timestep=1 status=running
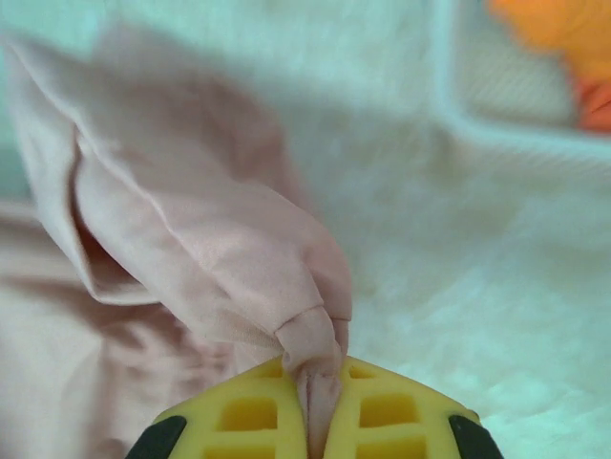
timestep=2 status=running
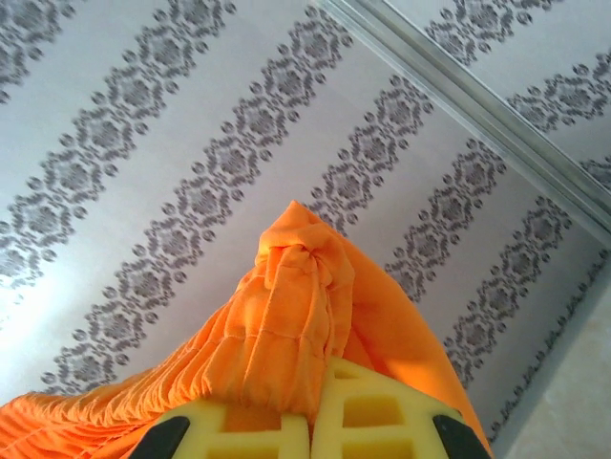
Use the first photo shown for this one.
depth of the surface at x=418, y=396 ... 69 mm
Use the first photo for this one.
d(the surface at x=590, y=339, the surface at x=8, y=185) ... 542 mm
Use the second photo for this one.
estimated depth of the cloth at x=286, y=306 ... 83 mm
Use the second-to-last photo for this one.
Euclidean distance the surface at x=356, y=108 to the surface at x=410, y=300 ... 193 mm
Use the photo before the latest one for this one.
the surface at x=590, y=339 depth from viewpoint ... 282 mm
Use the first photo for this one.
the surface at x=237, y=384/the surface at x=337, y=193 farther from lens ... The surface at x=337, y=193
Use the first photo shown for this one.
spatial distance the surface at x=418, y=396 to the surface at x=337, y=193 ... 282 mm
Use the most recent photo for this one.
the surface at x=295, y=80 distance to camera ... 460 mm
